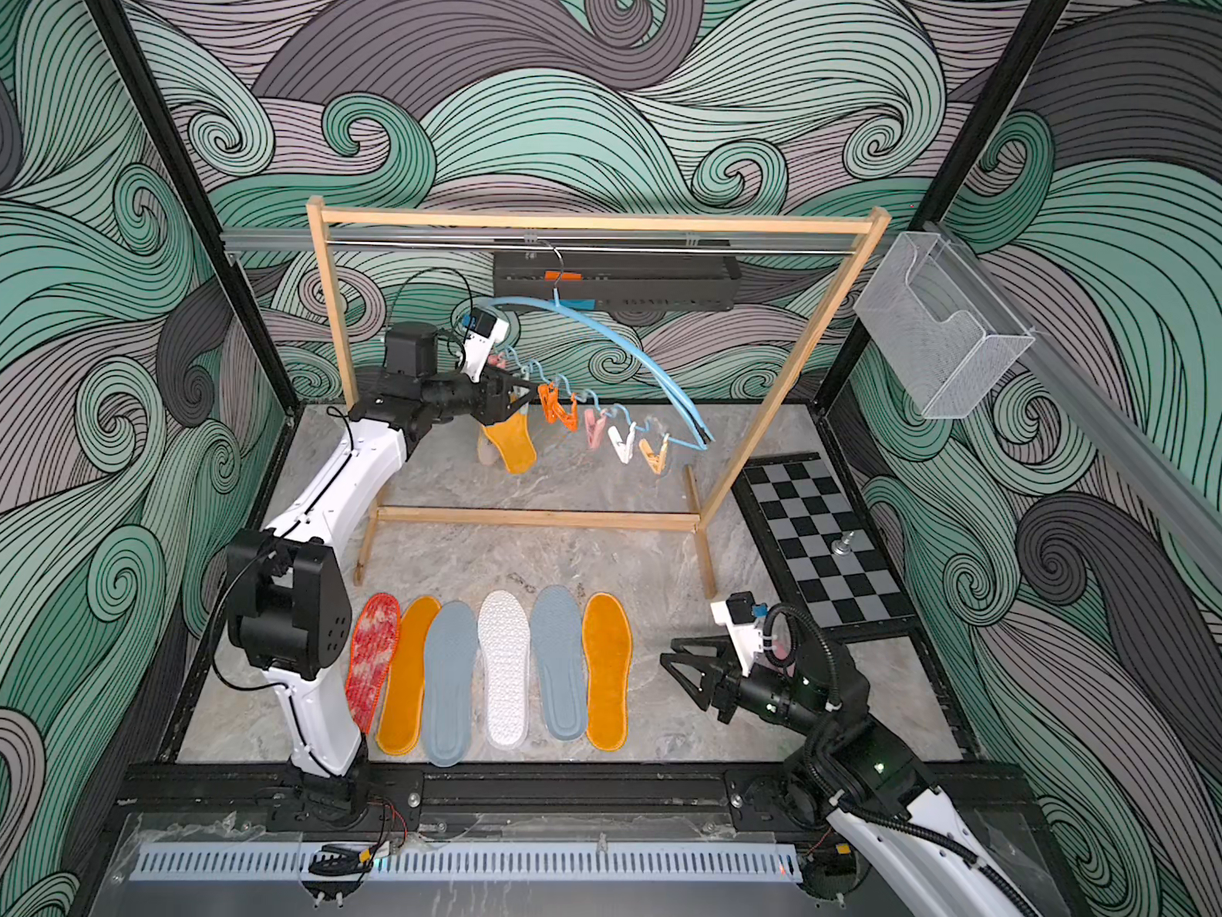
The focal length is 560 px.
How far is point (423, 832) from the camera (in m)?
0.73
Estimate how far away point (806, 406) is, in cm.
124.3
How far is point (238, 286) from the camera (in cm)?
103.3
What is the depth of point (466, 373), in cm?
76.2
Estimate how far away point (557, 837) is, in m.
0.73
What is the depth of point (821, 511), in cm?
100.9
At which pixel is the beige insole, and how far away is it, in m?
(488, 452), 0.995 m
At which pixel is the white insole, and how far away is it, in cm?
(504, 633), 89.7 cm
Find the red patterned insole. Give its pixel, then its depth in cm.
(375, 626), 90.6 cm
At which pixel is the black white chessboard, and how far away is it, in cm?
(829, 562), 94.1 cm
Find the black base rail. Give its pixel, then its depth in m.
(165, 797), 0.766 m
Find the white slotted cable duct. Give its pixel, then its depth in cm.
(392, 863), 71.5 cm
